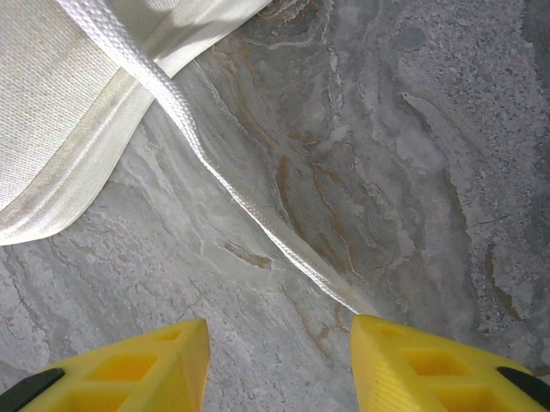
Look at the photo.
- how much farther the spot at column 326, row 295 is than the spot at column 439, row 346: 4 in
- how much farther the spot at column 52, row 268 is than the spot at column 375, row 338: 4 in
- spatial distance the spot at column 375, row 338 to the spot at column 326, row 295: 3 in
